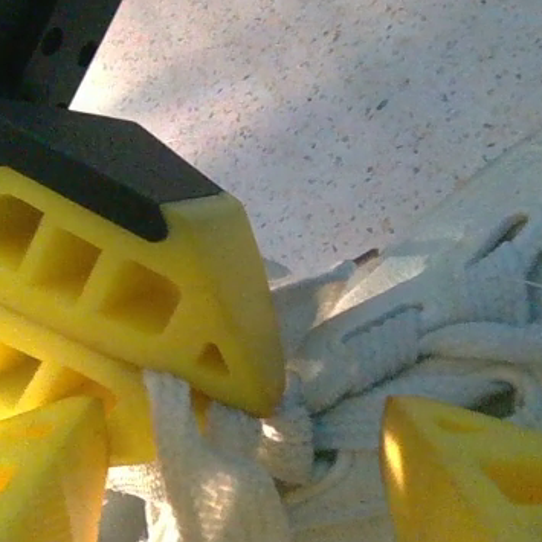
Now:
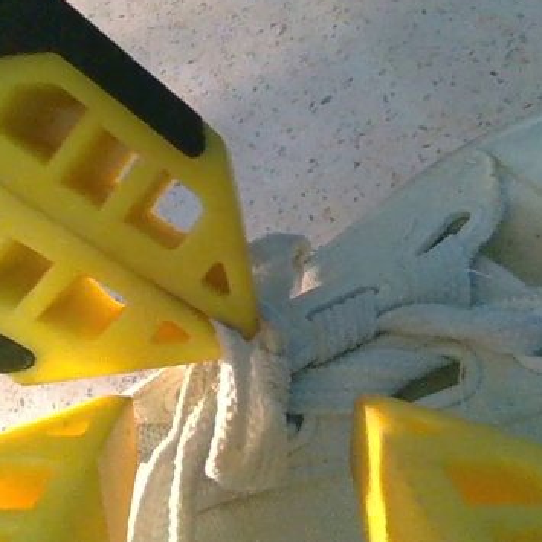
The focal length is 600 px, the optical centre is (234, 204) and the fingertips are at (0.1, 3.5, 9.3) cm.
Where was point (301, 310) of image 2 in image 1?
[337, 332]
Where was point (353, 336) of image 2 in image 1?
[392, 362]
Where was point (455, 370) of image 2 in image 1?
[511, 397]
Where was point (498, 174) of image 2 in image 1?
out of view
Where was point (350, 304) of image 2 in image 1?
[390, 325]
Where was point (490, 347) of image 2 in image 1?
out of view
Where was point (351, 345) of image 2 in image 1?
[390, 372]
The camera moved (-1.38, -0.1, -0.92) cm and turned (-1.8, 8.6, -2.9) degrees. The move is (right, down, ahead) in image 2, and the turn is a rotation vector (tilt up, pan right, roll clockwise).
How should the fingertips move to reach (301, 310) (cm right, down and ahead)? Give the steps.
Match in image 1: (337, 332)
Lens distortion: small
Corrected for the turn = (337, 332) rotated by (1.8, -8.6, 2.9) degrees = (240, 313)
Disparity in x = 240 - 301 = -61 px
Pixels from centre = 240 - 234 = 6 px
Depth = (focal length * move right - pixels from centre * move ahead) / disparity = (600 * (-1.38) - 6 * (-0.92)) / (-61) = (-828 - (-5.52)) / (-61) = -822.48 / (-61) = 13.5 cm
Right of the camera = (x - centre x) * depth / focal length = (301 - 234) * 13.5 / 600 = 1.5 cm
Down from the camera = (y - centre y) * depth / focal length = (310 - 204) * 13.5 / 600 = 2.4 cm
From the fingertips = (right, down, depth) - fingertips = (1.5, 2.4, 13.5) - (0.1, 3.5, 9.3) = (1.4, -1.1, 4.2) cm
Would closing now pinch that exact spot? no
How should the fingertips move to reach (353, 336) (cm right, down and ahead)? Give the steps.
Match in image 1: (392, 362)
Lens distortion: small
Corrected for the turn = (392, 362) rotated by (1.8, -8.6, 2.9) degrees = (291, 343)
Disparity in x = 291 - 353 = -62 px
Pixels from centre = 291 - 234 = 57 px
Depth = (focal length * move right - pixels from centre * move ahead) / disparity = (600 * (-1.38) - 57 * (-0.92)) / (-62) = (-828 - (-52.44)) / (-62) = -775.56 / (-62) = 12.5 cm
Right of the camera = (x - centre x) * depth / focal length = (353 - 234) * 12.5 / 600 = 2.5 cm
Down from the camera = (y - centre y) * depth / focal length = (336 - 204) * 12.5 / 600 = 2.8 cm
From the fingertips = (right, down, depth) - fingertips = (2.5, 2.8, 12.5) - (0.1, 3.5, 9.3) = (2.4, -0.7, 3.2) cm
Would closing now pinch that exact spot? no
